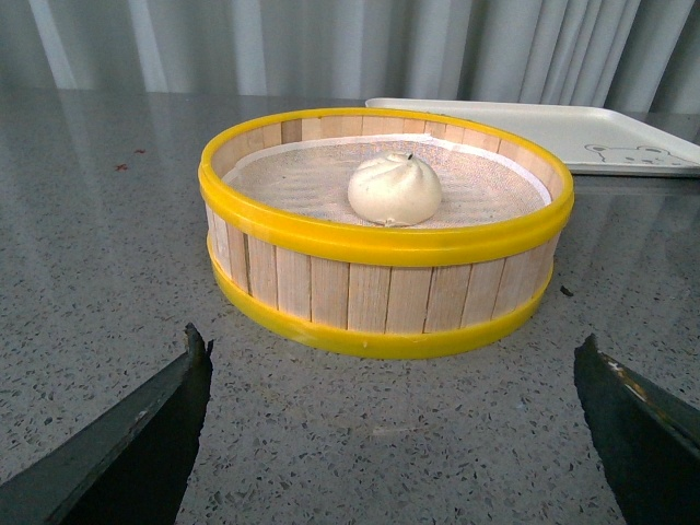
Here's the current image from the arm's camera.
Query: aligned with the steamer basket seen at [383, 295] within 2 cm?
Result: nope
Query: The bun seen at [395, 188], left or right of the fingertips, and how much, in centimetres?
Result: 2 cm right
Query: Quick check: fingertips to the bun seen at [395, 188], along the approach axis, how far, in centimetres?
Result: 17 cm
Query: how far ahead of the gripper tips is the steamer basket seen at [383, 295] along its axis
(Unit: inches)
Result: 3 in
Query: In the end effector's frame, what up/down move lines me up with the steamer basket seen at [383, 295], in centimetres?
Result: 4 cm down
